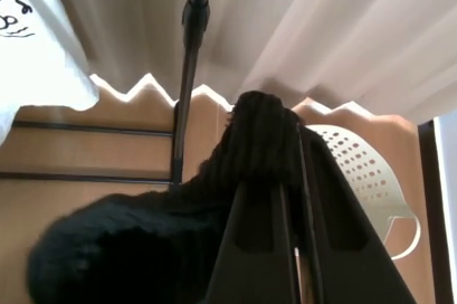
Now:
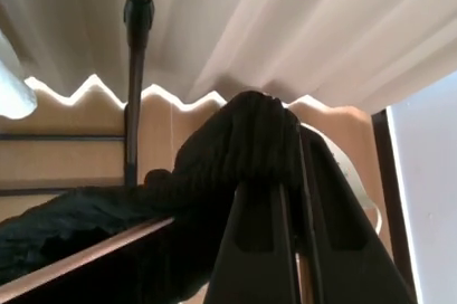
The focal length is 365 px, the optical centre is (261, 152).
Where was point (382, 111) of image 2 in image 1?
[430, 121]
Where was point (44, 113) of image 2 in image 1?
[103, 107]
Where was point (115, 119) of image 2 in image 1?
[166, 116]
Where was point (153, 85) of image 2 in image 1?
[203, 85]
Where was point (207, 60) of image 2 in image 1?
[255, 63]
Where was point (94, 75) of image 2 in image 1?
[149, 74]
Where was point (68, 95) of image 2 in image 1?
[125, 92]
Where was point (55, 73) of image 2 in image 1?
[115, 71]
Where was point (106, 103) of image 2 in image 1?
[158, 101]
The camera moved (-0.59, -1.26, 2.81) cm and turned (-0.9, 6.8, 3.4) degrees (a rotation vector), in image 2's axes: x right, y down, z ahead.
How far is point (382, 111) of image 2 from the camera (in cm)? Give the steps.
In image 1: (430, 121)
Lens distortion: small
Corrected for the turn = (430, 121) rotated by (0.9, -6.8, -3.4) degrees = (378, 108)
Disparity in x = 378 - 382 = -4 px, too small to triangulate
Depth by eye: about 152.3 cm
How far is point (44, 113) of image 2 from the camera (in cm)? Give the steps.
In image 1: (103, 107)
Lens distortion: small
Corrected for the turn = (103, 107) rotated by (0.9, -6.8, -3.4) degrees = (45, 110)
Disparity in y = 110 - 113 = -3 px, too small to triangulate
Depth by eye: about 111.8 cm
